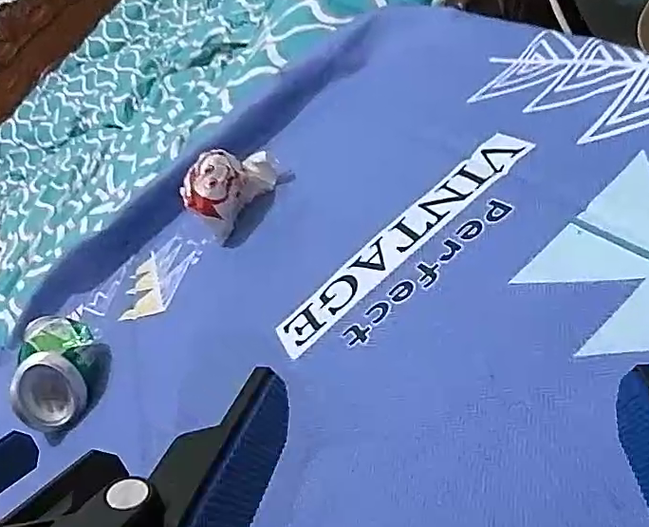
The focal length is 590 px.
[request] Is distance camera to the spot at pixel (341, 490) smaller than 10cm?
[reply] no
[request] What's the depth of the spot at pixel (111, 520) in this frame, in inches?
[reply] About 3.0in from the camera.
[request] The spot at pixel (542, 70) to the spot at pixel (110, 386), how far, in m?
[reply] Estimated: 0.379m.
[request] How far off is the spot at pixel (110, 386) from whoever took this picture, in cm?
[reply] Looks like 41.8cm.
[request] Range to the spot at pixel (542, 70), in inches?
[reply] 13.7in or so.
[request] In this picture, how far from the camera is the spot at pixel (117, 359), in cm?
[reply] That's 44.7cm.
